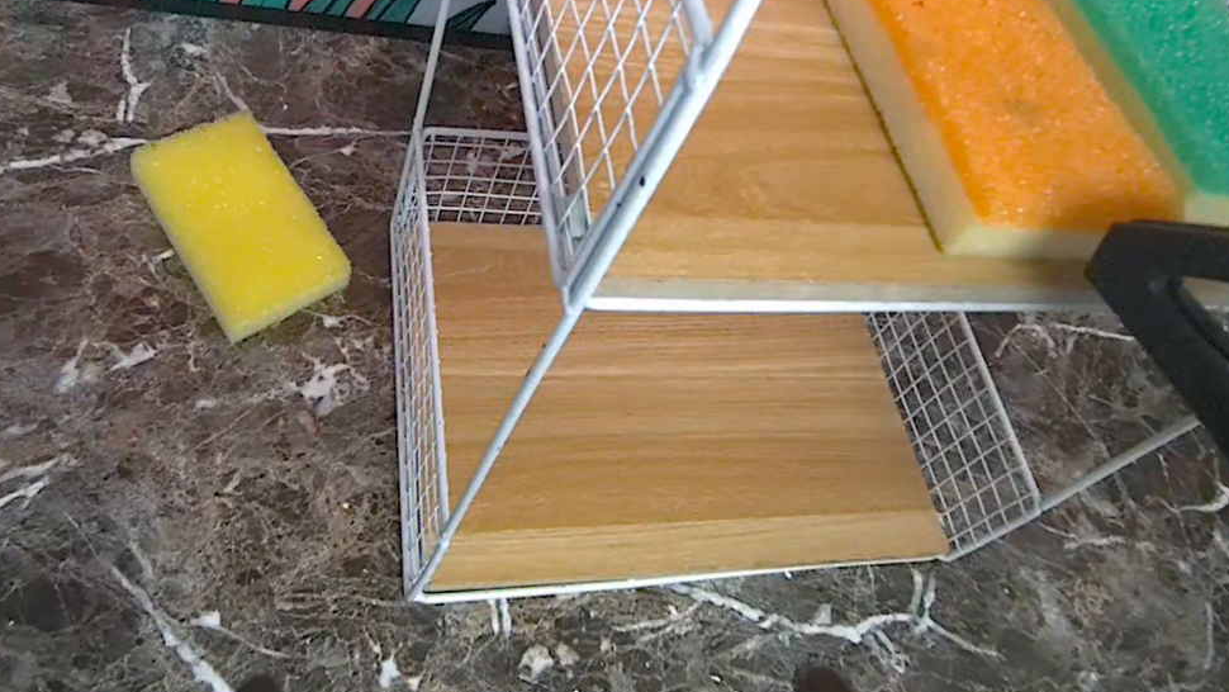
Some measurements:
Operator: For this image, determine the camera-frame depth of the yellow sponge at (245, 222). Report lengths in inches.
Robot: 17.8
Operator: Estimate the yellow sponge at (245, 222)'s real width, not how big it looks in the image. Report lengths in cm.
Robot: 6.9
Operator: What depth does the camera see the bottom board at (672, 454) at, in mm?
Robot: 454
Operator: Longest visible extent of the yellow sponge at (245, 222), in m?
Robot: 0.118
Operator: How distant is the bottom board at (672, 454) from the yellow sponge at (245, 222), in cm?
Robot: 25.4
